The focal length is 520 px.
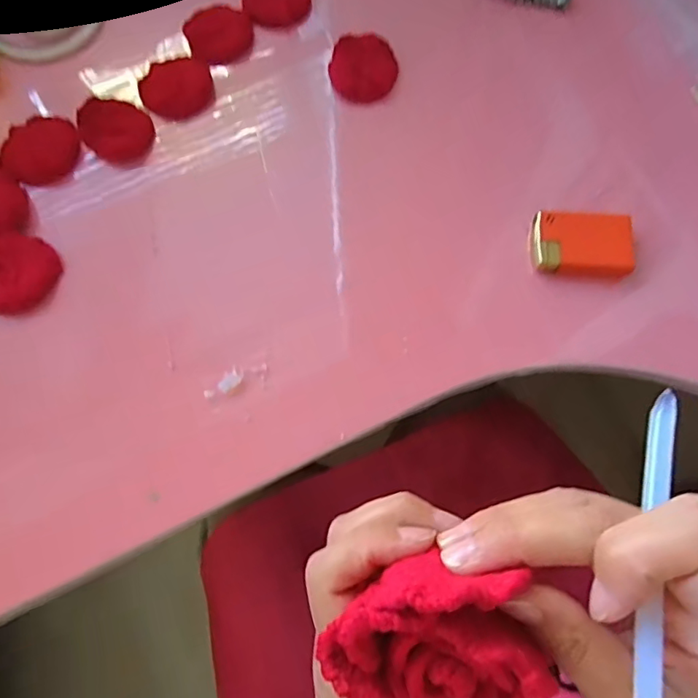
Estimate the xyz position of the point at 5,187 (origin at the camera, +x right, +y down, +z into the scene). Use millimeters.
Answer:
(-222, -105, 333)

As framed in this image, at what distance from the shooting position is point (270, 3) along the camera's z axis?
0.383m

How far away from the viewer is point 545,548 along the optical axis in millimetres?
166

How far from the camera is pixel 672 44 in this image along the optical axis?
371mm

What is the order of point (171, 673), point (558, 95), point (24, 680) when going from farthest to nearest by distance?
point (171, 673)
point (24, 680)
point (558, 95)

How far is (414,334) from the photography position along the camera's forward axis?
3.316ft

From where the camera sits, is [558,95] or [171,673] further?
[171,673]

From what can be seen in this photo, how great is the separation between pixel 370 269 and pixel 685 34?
660mm

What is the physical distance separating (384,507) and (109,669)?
1062 mm

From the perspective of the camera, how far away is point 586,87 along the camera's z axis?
71.1 centimetres

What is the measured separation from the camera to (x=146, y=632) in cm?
105.7

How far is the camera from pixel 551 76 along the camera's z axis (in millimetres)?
728

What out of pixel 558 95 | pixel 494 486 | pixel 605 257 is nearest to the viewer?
pixel 605 257

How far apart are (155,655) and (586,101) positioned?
1.254m

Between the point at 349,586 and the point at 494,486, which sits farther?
the point at 494,486

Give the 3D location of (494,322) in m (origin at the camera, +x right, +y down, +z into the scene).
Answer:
(0.273, -0.050, 0.979)

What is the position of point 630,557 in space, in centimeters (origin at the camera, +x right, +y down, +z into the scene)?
(7.9, 5.8, 14.7)

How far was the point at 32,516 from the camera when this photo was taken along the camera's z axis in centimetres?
61.6

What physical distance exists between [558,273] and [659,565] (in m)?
0.211

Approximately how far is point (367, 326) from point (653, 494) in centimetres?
88.1

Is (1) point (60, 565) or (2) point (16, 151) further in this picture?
(1) point (60, 565)

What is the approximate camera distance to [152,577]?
1.095 metres
